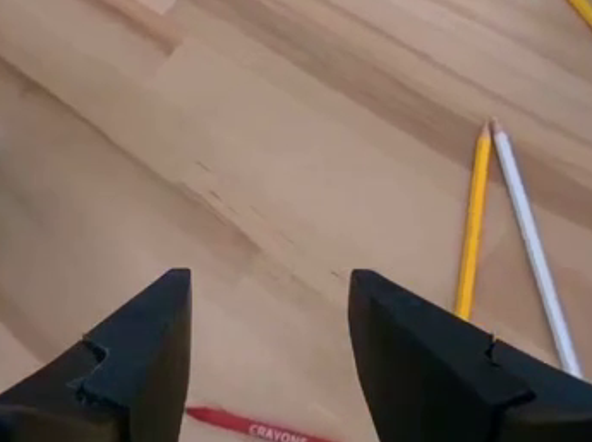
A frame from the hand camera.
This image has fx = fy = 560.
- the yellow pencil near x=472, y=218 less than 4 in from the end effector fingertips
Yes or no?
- no
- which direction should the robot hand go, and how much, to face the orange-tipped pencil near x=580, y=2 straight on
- 8.2 in to the right; 1.9 in up
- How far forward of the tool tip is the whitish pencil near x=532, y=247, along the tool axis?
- 7.1 in
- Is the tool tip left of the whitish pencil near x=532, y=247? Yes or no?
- yes
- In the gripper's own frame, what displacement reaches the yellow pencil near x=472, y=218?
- 5.1 in to the right; 2.7 in down; 7.7 in forward
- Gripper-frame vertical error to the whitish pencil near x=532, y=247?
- 3.1 in down
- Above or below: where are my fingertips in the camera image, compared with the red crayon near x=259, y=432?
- above
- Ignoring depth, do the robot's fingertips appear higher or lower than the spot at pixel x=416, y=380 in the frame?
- higher
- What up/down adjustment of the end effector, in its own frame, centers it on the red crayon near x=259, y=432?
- 6.8 in down
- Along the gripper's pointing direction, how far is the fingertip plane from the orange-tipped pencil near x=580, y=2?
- 10.5 in
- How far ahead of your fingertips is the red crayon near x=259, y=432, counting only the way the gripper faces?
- 5.6 in
